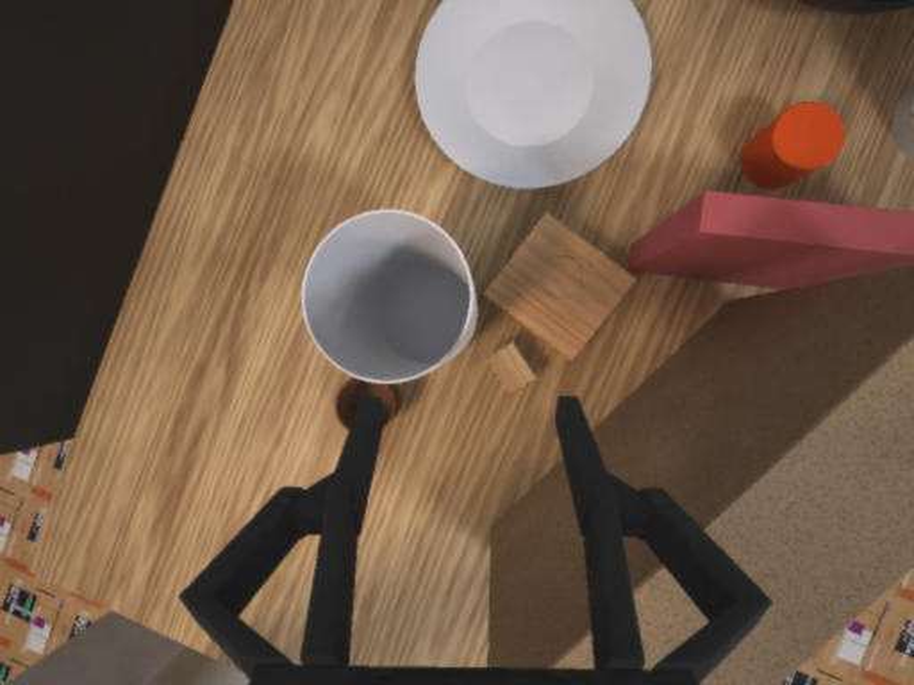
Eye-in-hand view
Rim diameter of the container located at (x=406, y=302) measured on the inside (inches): 3.2
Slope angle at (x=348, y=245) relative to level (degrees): 89
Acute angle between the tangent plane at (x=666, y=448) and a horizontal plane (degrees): 90
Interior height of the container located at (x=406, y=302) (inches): 5.0
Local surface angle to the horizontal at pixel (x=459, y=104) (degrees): 25
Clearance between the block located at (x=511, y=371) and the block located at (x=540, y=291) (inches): 0.5
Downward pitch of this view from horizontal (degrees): 85
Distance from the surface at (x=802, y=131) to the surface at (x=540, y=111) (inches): 6.7
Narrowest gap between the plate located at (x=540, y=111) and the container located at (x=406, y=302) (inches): 2.6
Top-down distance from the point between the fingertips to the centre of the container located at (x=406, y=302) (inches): 2.5
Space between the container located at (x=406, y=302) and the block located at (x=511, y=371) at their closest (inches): 0.7
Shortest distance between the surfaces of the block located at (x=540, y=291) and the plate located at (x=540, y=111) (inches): 0.8
